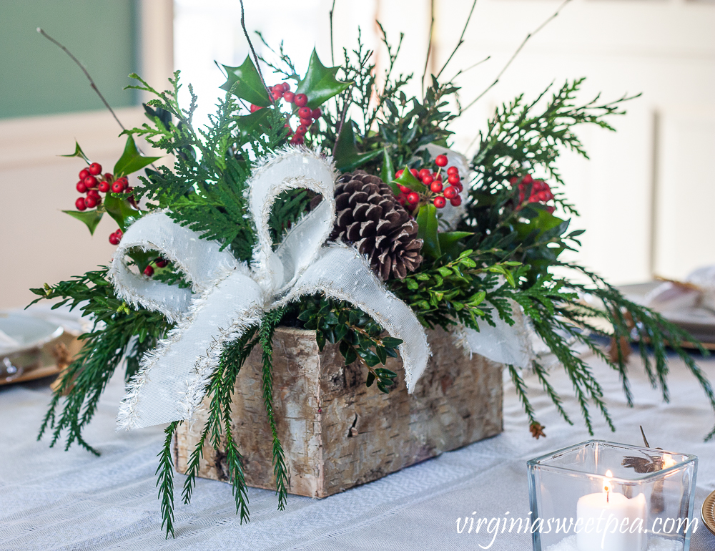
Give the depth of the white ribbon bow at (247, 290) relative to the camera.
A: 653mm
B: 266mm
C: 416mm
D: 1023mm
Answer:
A
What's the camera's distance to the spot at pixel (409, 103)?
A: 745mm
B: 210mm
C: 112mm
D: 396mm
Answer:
A
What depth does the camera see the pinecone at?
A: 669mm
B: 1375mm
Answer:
A
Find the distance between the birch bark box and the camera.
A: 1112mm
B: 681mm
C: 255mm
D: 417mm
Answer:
B
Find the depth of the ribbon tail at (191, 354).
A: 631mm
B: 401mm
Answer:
A
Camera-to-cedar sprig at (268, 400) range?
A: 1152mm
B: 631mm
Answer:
B
